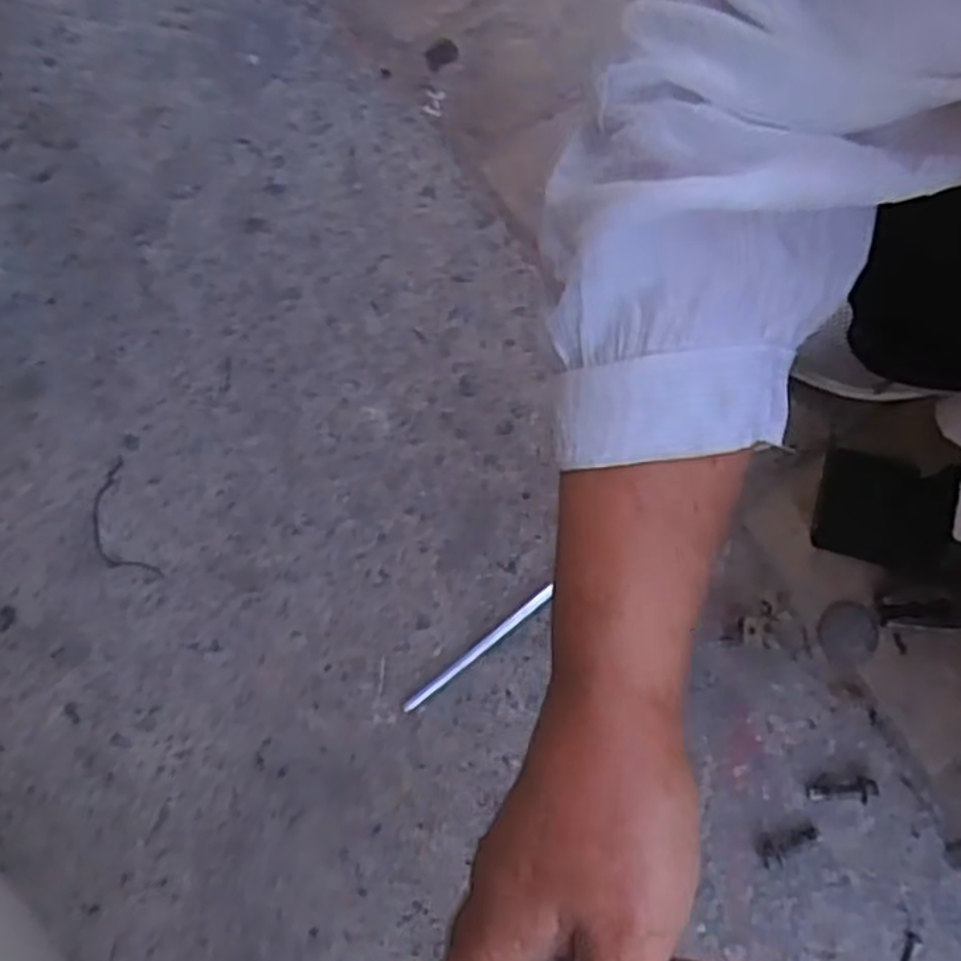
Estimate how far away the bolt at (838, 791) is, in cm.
50.9
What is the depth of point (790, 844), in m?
0.499
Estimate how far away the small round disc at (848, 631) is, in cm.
54.5
